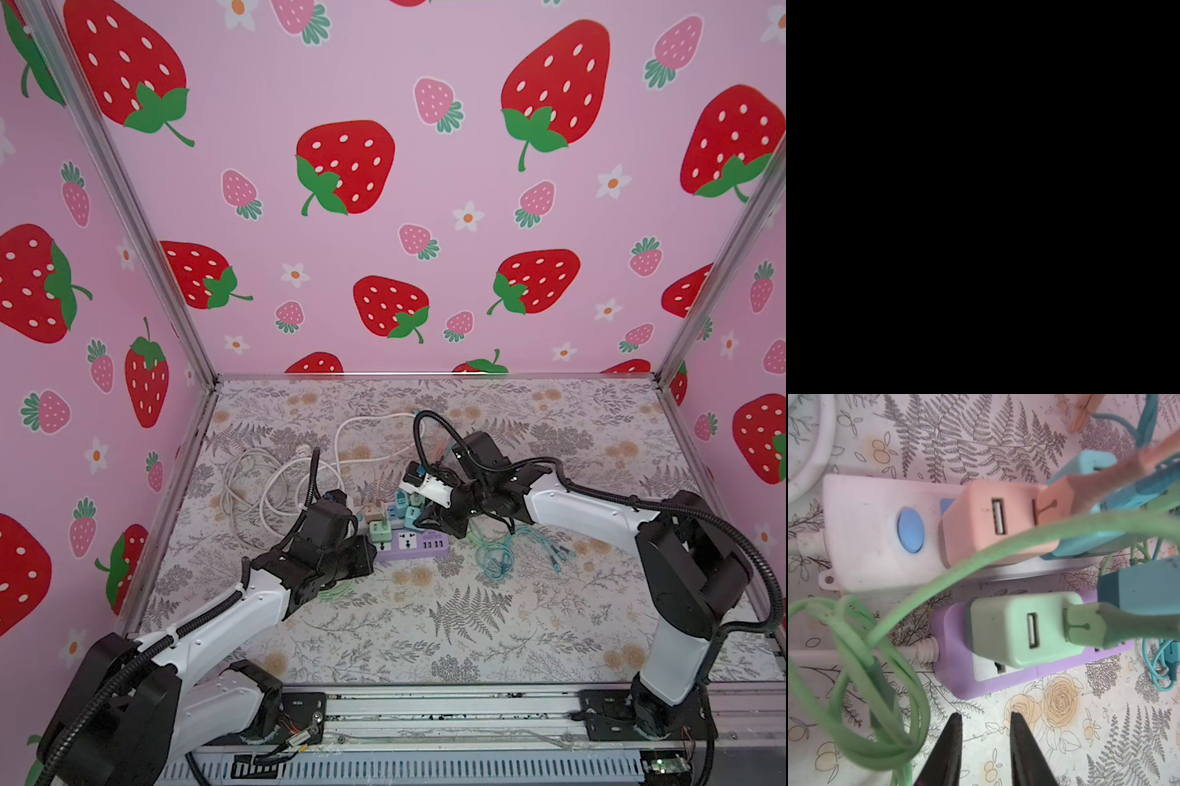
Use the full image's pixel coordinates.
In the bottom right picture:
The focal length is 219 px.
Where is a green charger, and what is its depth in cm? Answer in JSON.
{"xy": [1015, 628], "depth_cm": 7.9}
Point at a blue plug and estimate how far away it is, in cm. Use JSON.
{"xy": [1159, 587], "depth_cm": 9.5}
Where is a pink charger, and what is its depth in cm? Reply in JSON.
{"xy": [989, 519], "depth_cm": 7.7}
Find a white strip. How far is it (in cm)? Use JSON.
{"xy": [866, 536], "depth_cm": 10.0}
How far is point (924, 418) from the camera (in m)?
0.15
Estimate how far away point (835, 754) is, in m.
0.12
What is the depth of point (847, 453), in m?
0.13
